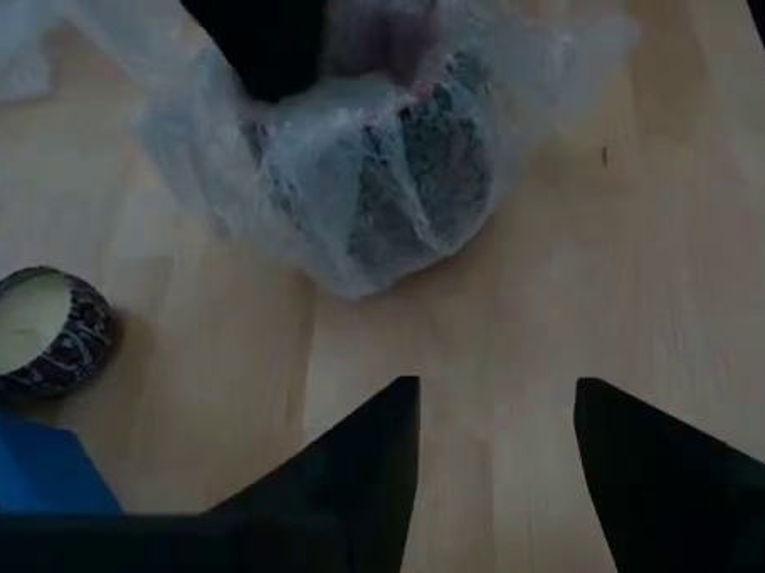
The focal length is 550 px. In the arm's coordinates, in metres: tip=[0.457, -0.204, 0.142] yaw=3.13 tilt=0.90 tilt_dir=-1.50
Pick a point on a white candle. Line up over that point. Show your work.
White candle: pixel (24, 321)
Going straight down, the gripper lands at: (506, 519)
Gap right in the image ≈ -0.222 m
Gap up in the image ≈ 0.087 m
Image right, in the arm's axes = (cos(yaw), sin(yaw)) = (cos(3.13), sin(3.13)) = (-1.000, 0.012)
Image up, in the arm's axes = (-sin(yaw), cos(yaw)) = (-0.012, -1.000)
Move = gap right × image right + gap up × image up = -0.222 × (-1.000, 0.012) + 0.087 × (-0.012, -1.000) = (0.221, -0.090) m
Target = tip + move = (0.457, -0.204) + (0.221, -0.090) = (0.678, -0.294) m
Length of the move = √(0.221² + (-0.090)²) = 0.239 m
Lined up before the move (within 0.02 m)? 0.239 ≥ 0.02, so no
